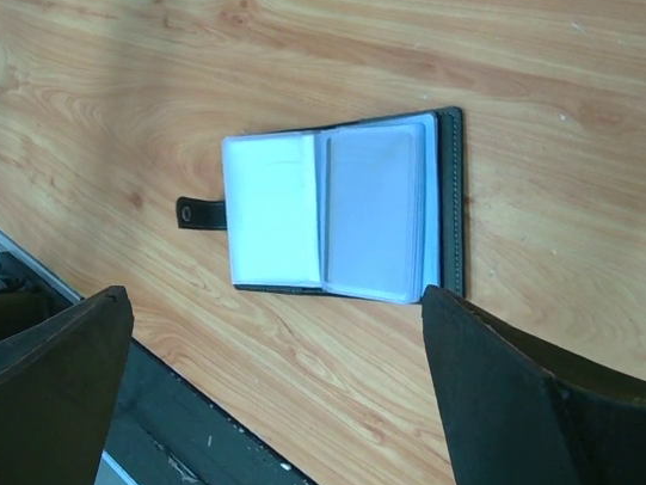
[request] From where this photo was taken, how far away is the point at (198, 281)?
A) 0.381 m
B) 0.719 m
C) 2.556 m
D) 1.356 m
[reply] A) 0.381 m
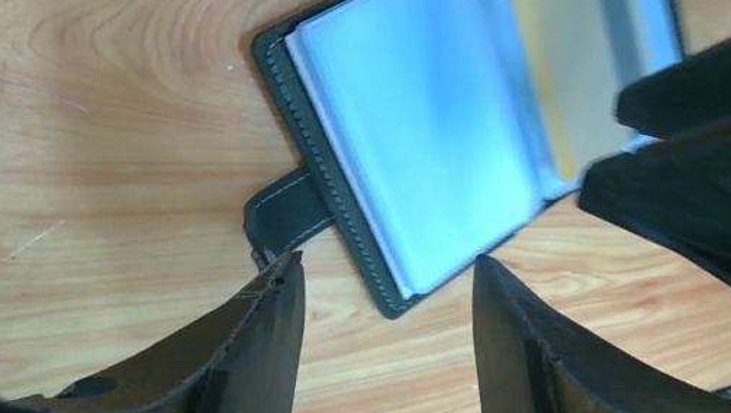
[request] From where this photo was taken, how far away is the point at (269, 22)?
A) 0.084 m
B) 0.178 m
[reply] B) 0.178 m
